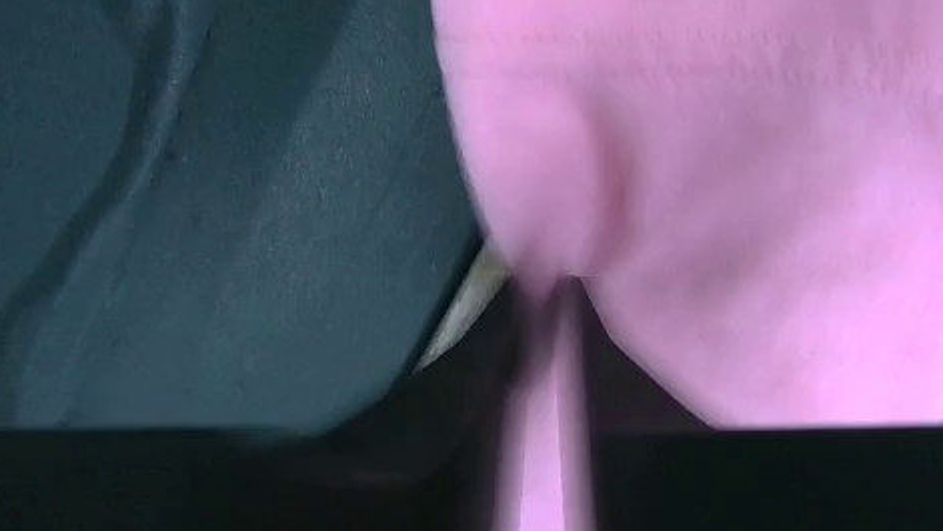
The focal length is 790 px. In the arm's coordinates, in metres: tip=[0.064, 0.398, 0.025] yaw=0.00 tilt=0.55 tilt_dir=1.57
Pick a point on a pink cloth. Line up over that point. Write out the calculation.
Pink cloth: at (867, 167)
Spot straight below the gripper: (543, 294)
Gap right in the image ≈ 0.056 m
Gap up in the image ≈ 0.025 m
Image right, in the arm's axes = (cos(yaw), sin(yaw)) = (cos(0.00), sin(0.00)) = (1.000, 0.000)
Image up, in the arm's axes = (-sin(yaw), cos(yaw)) = (0.000, 1.000)
Move = gap right × image right + gap up × image up = 0.056 × (1.000, 0.000) + 0.025 × (0.000, 1.000) = (0.056, 0.025) m
Goal = tip + move = (0.064, 0.398) + (0.056, 0.025) = (0.120, 0.423) m
Distance to move = √(0.056² + 0.025²) = 0.061 m
Already lined up (within 0.02 m)? 0.061 ≥ 0.02, so no
